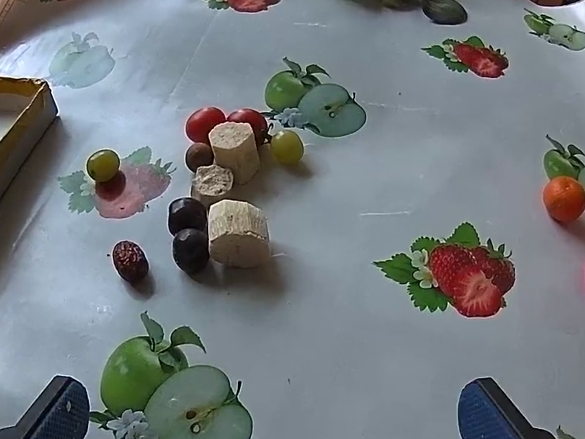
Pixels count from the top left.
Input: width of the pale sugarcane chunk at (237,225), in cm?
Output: It's about 3.5 centimeters across.
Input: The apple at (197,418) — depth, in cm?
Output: Its depth is about 22.1 centimeters.
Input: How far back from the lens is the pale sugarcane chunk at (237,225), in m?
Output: 0.257 meters from the camera.
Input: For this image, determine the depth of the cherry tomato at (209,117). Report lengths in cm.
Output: Close to 33.3 centimeters.
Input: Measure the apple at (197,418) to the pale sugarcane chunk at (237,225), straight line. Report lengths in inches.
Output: 4.4 inches
